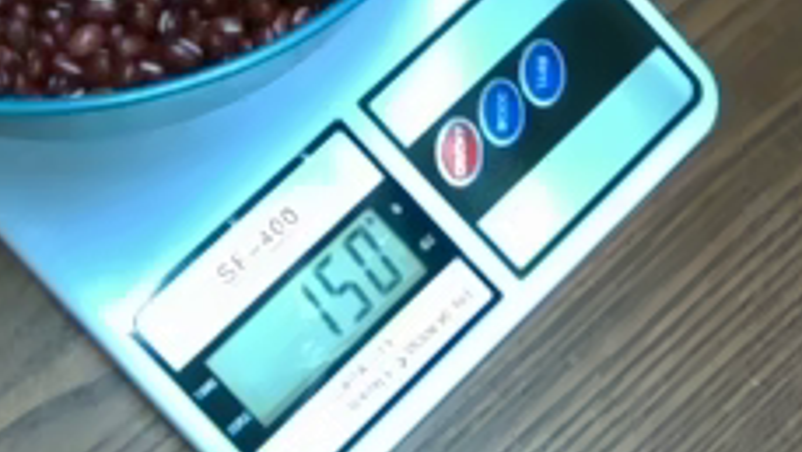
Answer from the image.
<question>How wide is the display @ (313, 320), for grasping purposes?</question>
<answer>21 millimeters.</answer>
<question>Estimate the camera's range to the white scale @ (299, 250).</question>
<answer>259 millimeters.</answer>
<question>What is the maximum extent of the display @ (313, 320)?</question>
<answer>52 millimeters.</answer>
